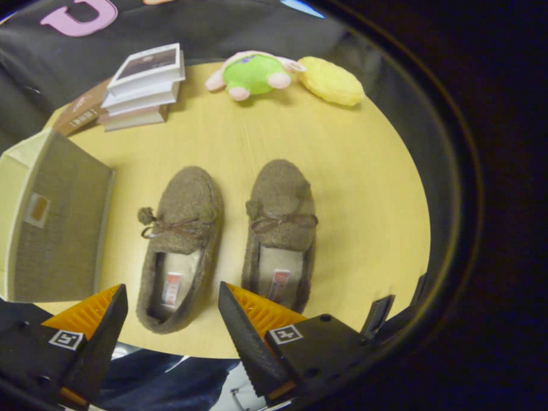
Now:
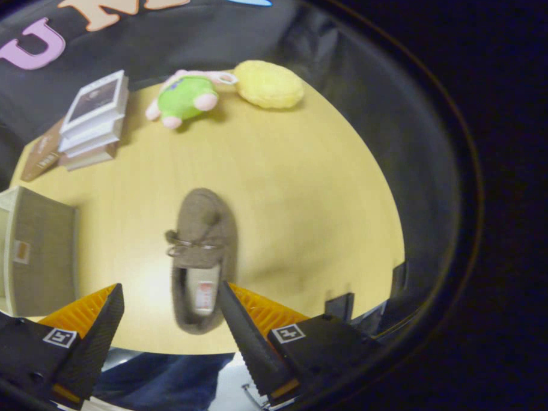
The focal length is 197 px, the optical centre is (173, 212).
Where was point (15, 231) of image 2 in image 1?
[36, 181]
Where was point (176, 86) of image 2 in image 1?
[248, 60]
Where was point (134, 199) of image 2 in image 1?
hidden
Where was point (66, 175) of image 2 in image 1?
[103, 135]
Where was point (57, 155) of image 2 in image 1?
[97, 113]
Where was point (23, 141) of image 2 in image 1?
[54, 106]
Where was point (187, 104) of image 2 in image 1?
[259, 78]
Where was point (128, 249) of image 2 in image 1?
hidden
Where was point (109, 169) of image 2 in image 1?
[157, 133]
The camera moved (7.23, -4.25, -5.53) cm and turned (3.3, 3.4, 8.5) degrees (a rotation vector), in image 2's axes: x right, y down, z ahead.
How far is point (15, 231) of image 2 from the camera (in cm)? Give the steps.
In image 1: (36, 181)
Lens distortion: too large to triangulate
Depth ≈ 25.2 cm
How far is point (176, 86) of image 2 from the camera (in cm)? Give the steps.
In image 1: (248, 60)
Lens distortion: too large to triangulate
Depth ≈ 32.5 cm
